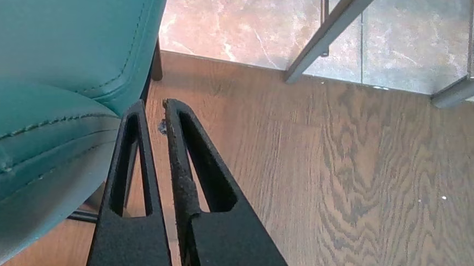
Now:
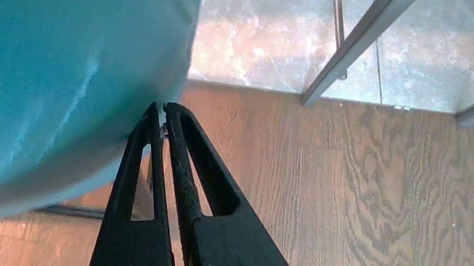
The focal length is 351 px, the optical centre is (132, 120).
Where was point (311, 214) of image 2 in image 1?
[286, 187]
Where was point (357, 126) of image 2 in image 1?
[336, 104]
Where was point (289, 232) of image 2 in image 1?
[264, 203]
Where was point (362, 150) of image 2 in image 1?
[340, 127]
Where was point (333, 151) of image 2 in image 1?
[311, 127]
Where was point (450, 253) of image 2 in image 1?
[414, 226]
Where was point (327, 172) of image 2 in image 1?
[304, 147]
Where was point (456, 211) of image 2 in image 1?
[423, 188]
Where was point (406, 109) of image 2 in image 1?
[385, 89]
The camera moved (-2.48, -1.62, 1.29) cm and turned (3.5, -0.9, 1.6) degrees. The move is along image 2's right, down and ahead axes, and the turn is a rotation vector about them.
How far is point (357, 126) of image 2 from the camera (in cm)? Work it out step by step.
Same point in image 1: (336, 104)
Lens distortion: small
With the camera's turn undone = (336, 104) rotated by (-3.5, 0.9, -1.6) degrees = (343, 120)
Disparity in x = 343 - 357 = -14 px
Pixels from centre = 343 - 132 = 211 px
Depth = (focal length * move right - pixels from centre * move ahead) / disparity = (351 * (-2.48) - 211 * 1.29) / (-14) = (-870.48 - 272.19) / (-14) = -1142.67 / (-14) = 81.6 cm
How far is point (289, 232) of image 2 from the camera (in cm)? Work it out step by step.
Same point in image 1: (264, 203)
Lens distortion: small
With the camera's turn undone = (264, 203) rotated by (-3.5, 0.9, -1.6) degrees = (275, 223)
Disparity in x = 275 - 289 = -14 px
Pixels from centre = 275 - 132 = 143 px
Depth = (focal length * move right - pixels from centre * move ahead) / disparity = (351 * (-2.48) - 143 * 1.29) / (-14) = (-870.48 - 184.47) / (-14) = -1054.95 / (-14) = 75.4 cm
